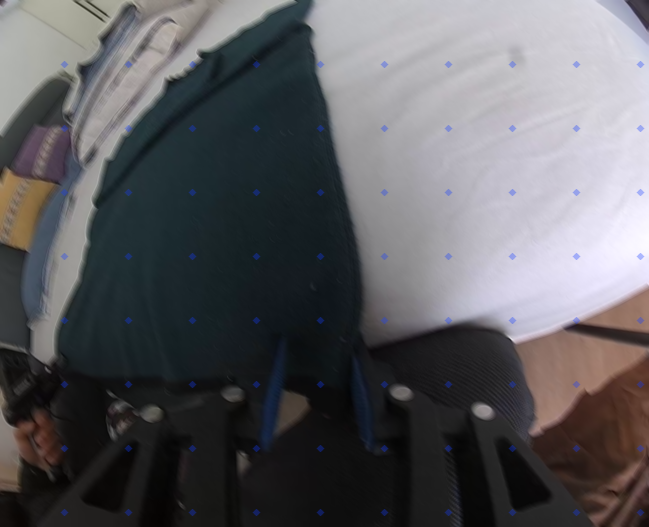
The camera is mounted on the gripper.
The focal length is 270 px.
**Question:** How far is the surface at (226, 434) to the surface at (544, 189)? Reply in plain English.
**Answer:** The Euclidean distance from the surface at (226, 434) to the surface at (544, 189) measures 142 millimeters.

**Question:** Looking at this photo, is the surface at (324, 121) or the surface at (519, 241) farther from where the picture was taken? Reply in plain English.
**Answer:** In terms of distance to the camera, between the surface at (324, 121) and the surface at (519, 241) the larger belongs to the surface at (324, 121).

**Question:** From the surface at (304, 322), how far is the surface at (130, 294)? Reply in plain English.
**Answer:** The real-world distance between the surface at (304, 322) and the surface at (130, 294) is approximately 204 millimeters.

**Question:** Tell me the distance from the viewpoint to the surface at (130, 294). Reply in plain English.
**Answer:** The depth of the surface at (130, 294) is 221 millimeters.

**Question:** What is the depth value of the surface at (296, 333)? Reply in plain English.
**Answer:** The surface at (296, 333) appears at a camera distance of 124 millimeters.

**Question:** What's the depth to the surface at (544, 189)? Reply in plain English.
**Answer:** The distance between the lens and the surface at (544, 189) is 86 millimeters.

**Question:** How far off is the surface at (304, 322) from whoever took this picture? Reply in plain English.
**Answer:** The surface at (304, 322) appears at a camera distance of 123 millimeters.

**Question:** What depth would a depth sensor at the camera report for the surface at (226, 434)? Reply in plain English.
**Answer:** The distance from the camera to the surface at (226, 434) is 58 millimeters.

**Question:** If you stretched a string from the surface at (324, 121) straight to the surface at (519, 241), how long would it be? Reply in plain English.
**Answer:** The surface at (324, 121) and the surface at (519, 241) sit about 120 millimeters from each other.

